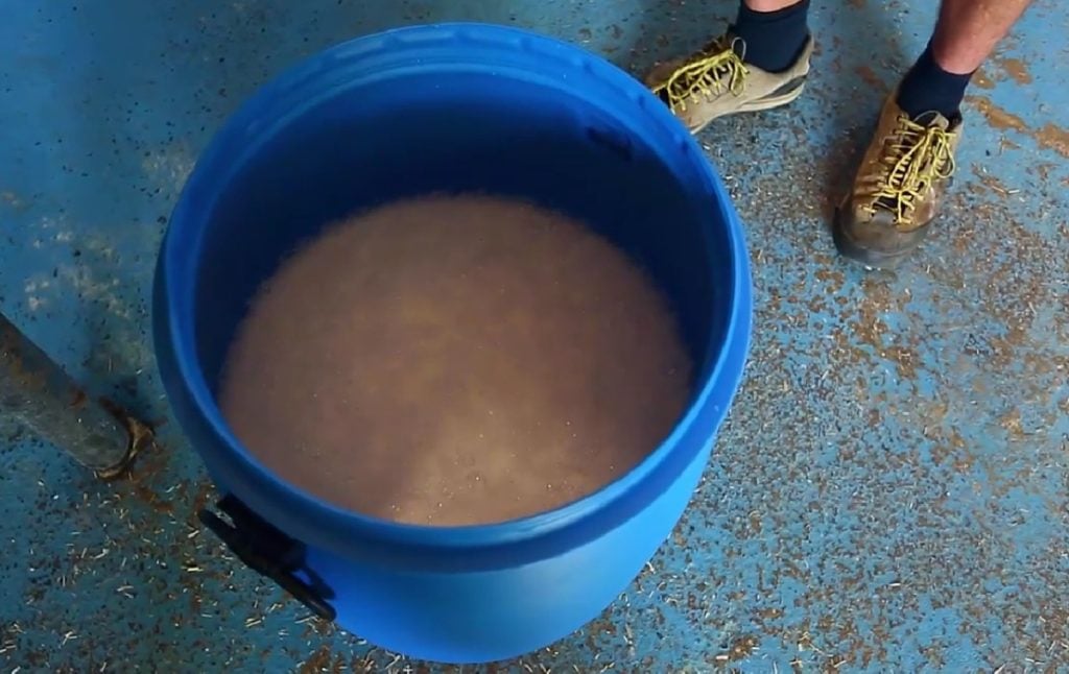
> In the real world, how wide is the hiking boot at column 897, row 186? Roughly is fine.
0.1 meters.
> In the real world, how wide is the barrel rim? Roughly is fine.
0.4 meters.
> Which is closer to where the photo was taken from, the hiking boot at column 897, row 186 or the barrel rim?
The barrel rim.
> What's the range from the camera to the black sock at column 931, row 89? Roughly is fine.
1.7 meters.
